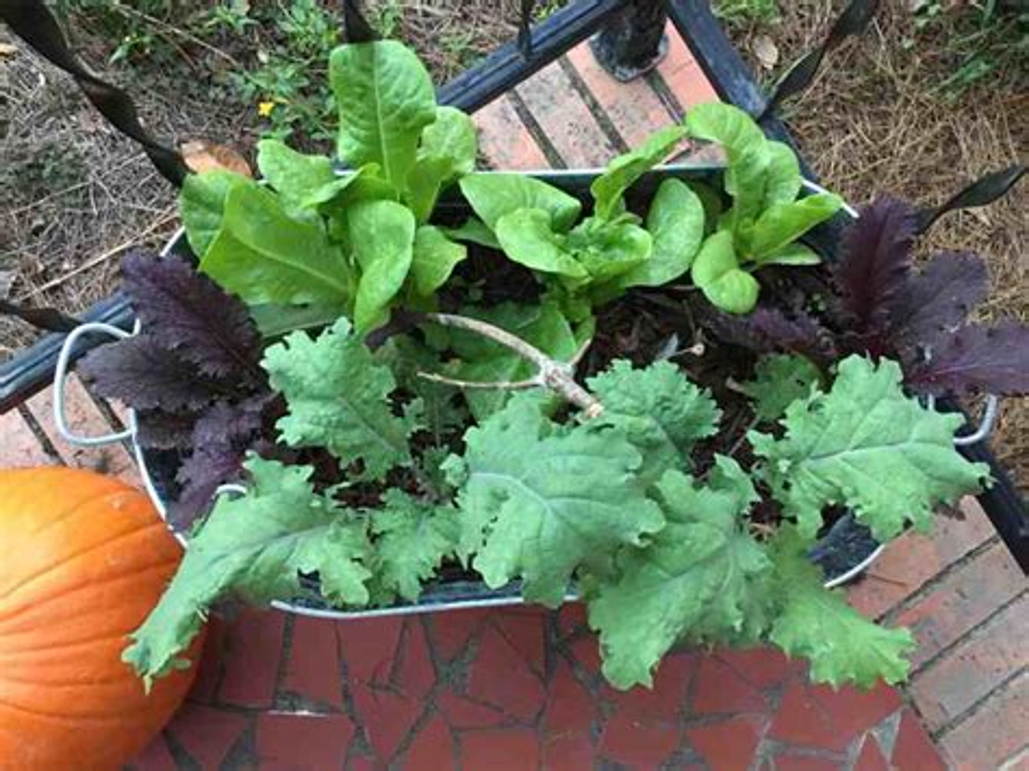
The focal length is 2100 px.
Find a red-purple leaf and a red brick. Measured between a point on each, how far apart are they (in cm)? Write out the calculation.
Red-purple leaf: at (148, 376), depth ≈ 148.4 cm
Red brick: at (919, 559), depth ≈ 190.2 cm
Gap across the image ≈ 64.7 cm
Depth gap = 190.2 - 148.4 = 41.8 cm
Total distance = √(gap across the image² + depth gap²) = √(64.7² + 41.8²) = 77.0 cm
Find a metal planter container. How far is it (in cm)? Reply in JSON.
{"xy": [472, 593], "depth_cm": 151.3}
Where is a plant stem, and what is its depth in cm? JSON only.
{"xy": [530, 355], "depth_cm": 144.3}
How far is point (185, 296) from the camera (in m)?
1.462
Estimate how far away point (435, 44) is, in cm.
200.1
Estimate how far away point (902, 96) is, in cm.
202.7
